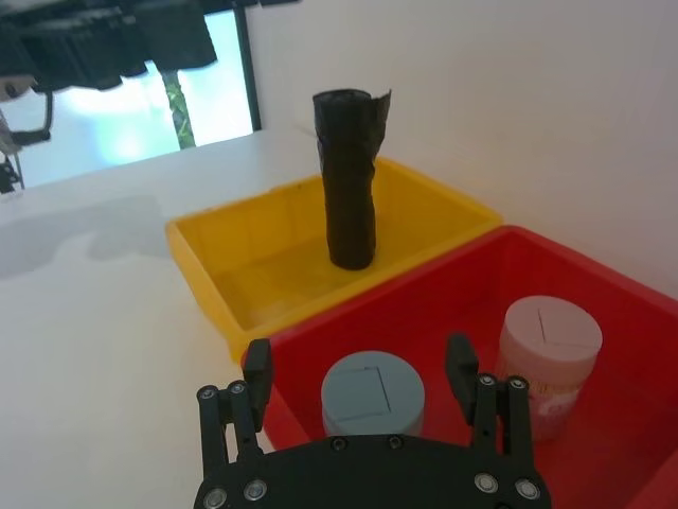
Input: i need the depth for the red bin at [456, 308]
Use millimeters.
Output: 336 millimeters.
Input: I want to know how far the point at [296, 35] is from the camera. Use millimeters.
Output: 649 millimeters.
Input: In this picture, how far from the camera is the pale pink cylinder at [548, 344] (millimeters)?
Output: 220 millimeters.
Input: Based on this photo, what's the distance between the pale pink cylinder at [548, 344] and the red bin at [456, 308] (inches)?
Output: 4.6 inches.
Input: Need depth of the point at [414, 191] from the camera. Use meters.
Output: 0.421 meters.
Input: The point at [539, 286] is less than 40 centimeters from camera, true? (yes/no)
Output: Yes.
